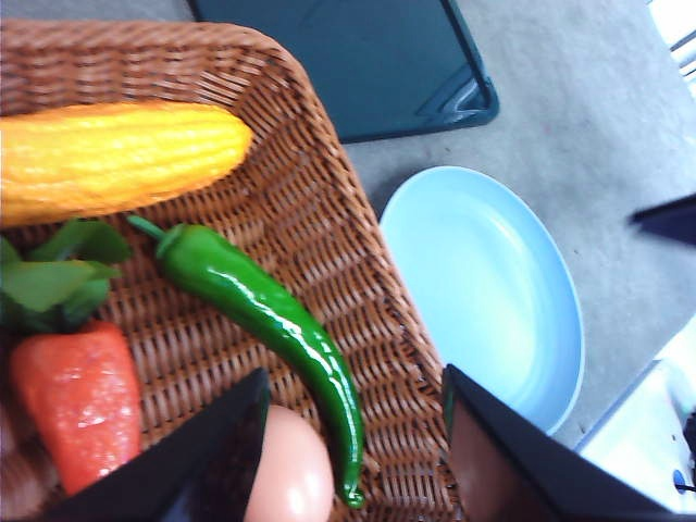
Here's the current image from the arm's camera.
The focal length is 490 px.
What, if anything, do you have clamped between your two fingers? Nothing, the fingers are open
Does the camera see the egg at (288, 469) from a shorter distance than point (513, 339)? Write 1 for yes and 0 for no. 1
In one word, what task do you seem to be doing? Picking
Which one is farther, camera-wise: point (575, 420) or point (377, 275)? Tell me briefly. Farther: point (575, 420)
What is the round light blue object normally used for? It is a plate, normally used for serving or holding food.
